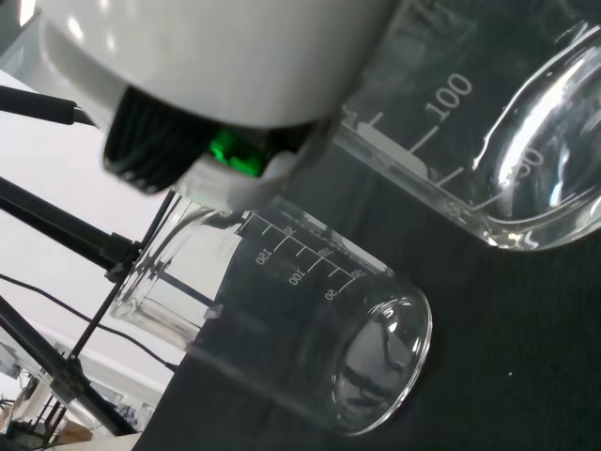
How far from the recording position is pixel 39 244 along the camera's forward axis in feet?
6.00

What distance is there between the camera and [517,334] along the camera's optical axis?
0.560ft

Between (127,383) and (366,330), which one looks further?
(127,383)

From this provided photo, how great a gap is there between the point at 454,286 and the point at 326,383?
65mm

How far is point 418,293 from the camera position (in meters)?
0.22

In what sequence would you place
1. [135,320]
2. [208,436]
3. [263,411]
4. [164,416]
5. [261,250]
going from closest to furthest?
[135,320], [261,250], [263,411], [208,436], [164,416]

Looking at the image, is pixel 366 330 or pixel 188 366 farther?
pixel 188 366

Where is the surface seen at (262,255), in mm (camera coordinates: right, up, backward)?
(-16, -11, -228)

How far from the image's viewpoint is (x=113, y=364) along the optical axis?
2.02m

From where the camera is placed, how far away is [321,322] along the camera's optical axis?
0.24m

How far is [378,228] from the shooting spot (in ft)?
0.98

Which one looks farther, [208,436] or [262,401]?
[208,436]

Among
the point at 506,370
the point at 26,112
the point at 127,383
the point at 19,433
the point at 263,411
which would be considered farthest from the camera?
the point at 19,433

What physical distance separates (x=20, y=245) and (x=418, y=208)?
5.950ft

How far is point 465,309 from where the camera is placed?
0.20 metres

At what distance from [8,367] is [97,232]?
270.0cm

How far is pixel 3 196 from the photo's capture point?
667mm

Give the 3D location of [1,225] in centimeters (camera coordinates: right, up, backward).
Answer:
(-94.1, 0.3, -180.9)

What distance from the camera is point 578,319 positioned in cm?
15.4

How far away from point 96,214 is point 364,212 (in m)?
1.65

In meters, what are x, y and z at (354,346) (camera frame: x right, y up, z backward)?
(0.022, -0.050, -0.242)

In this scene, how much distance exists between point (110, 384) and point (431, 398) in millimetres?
2091

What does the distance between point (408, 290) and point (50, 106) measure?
554 millimetres
